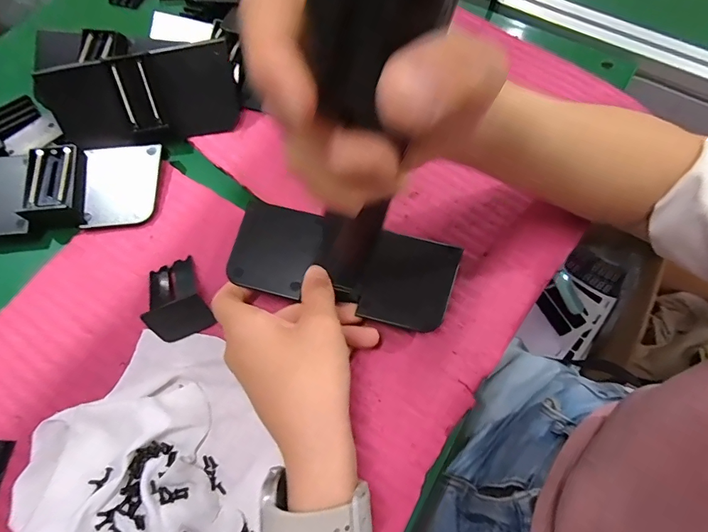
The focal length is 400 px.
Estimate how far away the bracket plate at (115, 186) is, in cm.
33.0
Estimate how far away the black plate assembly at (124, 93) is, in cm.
34.3
